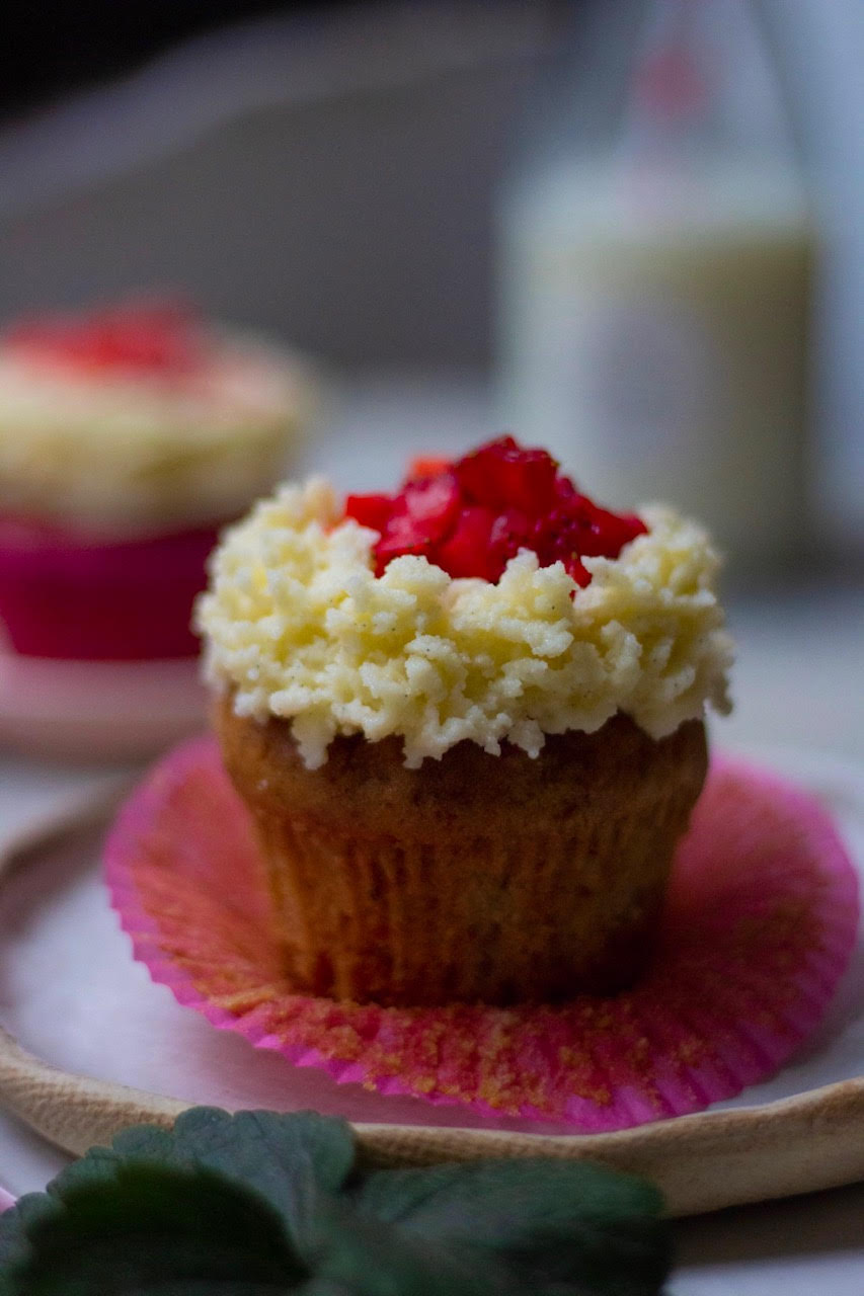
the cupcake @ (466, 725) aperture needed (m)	0.070
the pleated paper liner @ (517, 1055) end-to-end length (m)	0.098
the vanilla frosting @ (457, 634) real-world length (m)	0.072
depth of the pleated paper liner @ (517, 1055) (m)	0.320
